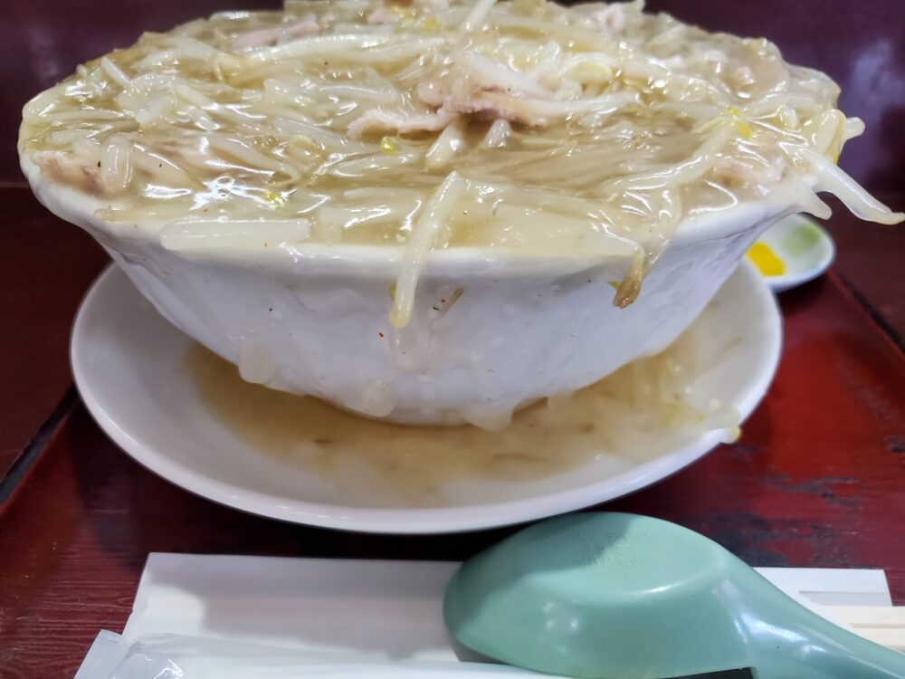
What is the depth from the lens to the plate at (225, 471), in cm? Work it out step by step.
Edges: (73, 379), (775, 375)
Physical span across the line of sight ~ 26.3 cm
Span in pixels = sqrt((775 - 73)**2 + (379 - 375)**2) = 702 px
Focal length ~ 680 px
Depth = focal length * physical span / span in pixels = 680 * 26.3 / 702 = 25.5 cm
